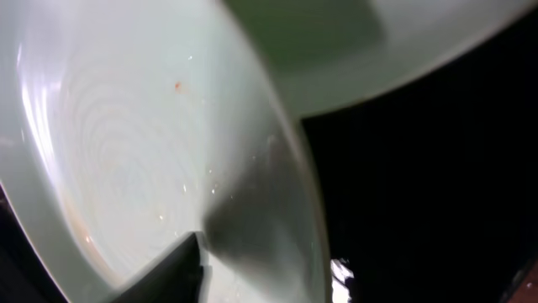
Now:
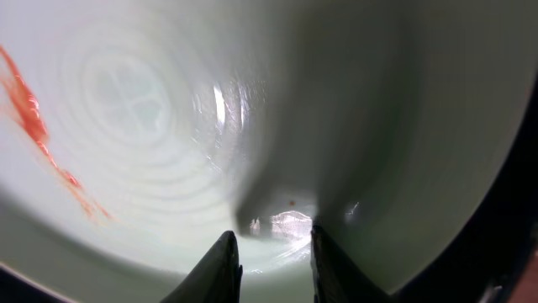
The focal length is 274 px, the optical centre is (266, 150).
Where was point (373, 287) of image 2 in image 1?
on the gripper
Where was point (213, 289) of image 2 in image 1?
on the gripper
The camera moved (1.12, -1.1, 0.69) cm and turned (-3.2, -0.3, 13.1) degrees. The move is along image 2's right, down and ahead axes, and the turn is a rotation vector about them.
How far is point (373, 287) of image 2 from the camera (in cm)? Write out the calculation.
In image 1: it moves with the camera, so can't triangulate
Depth ≈ 5.8 cm
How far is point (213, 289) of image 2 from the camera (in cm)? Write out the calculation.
In image 1: it moves with the camera, so can't triangulate
Depth ≈ 6.1 cm
